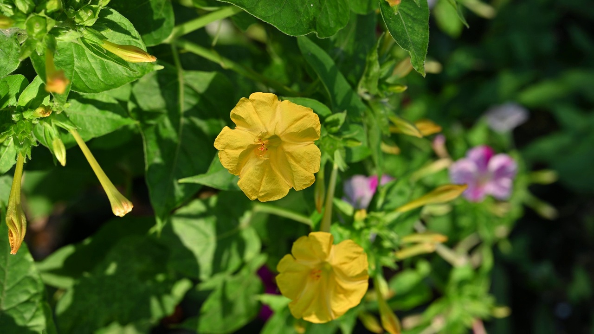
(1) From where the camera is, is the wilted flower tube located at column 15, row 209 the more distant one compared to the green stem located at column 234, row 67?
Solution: nope
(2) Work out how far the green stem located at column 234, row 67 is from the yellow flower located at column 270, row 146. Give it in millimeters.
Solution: That's roughly 42 millimeters.
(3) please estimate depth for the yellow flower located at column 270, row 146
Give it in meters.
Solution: Somewhere near 0.205 meters.
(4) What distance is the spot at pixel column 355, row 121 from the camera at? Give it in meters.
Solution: 0.213 meters or so.
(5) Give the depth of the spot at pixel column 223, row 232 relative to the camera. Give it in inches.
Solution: I'd estimate 10.4 inches.
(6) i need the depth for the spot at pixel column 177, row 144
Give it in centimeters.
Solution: The camera is 22.6 centimeters from the spot at pixel column 177, row 144.
